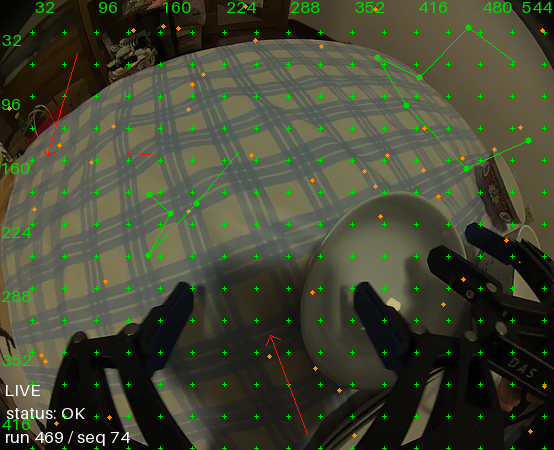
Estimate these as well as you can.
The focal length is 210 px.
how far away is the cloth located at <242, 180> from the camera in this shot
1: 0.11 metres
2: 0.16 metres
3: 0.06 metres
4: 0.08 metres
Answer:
2: 0.16 metres
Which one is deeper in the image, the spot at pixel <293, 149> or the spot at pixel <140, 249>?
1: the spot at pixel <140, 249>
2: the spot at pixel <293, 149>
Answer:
2: the spot at pixel <293, 149>
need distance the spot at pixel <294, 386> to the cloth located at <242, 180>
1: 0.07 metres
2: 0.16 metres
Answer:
2: 0.16 metres
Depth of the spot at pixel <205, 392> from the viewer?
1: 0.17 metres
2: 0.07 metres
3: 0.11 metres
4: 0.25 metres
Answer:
3: 0.11 metres
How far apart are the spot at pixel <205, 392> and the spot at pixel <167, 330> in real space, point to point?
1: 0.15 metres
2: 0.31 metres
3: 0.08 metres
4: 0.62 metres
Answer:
3: 0.08 metres
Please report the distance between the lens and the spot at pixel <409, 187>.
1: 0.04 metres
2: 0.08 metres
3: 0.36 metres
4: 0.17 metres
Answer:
4: 0.17 metres
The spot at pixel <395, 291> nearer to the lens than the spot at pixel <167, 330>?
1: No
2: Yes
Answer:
1: No
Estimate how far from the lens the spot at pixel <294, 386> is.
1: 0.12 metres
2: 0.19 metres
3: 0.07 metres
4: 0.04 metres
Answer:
1: 0.12 metres
